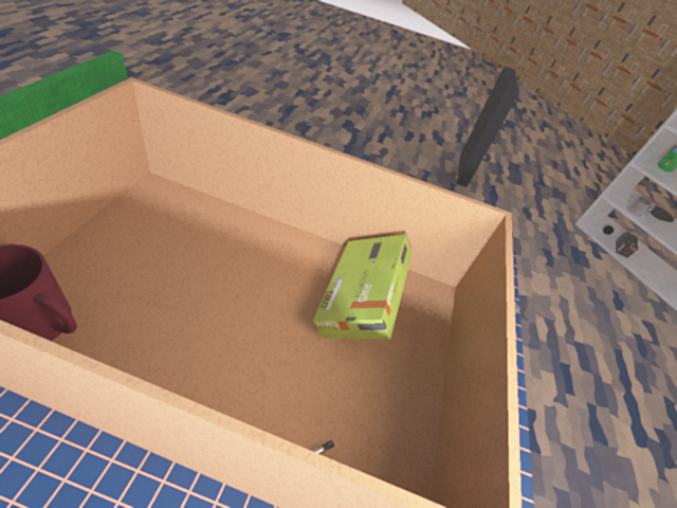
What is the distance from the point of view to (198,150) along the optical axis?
2.039 ft

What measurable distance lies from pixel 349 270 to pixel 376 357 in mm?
130

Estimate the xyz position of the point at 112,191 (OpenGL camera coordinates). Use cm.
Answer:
(-36.7, 10.2, -61.4)

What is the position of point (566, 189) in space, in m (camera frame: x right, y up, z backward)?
(1.511, 0.424, -2.506)

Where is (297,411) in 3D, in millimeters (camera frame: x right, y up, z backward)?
(-49, -189, -454)

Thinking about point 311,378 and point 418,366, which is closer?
point 311,378

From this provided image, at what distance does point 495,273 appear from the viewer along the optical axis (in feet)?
1.577

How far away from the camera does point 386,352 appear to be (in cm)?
53.3

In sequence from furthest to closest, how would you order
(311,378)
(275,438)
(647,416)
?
(647,416), (311,378), (275,438)

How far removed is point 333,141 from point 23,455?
2.169m

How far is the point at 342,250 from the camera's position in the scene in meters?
0.653

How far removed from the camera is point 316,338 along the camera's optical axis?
20.73 inches

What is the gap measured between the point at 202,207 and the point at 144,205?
92 millimetres

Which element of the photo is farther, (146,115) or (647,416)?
(647,416)

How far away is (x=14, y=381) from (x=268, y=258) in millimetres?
334

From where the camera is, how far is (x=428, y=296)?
2.036ft

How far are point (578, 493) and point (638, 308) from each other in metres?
1.082

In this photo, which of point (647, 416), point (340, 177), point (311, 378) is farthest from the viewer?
point (647, 416)

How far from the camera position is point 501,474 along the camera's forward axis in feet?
0.981

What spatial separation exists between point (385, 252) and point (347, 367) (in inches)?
6.89

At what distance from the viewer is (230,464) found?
333 millimetres

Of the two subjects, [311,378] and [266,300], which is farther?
[266,300]

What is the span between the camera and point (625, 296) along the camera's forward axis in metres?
1.883
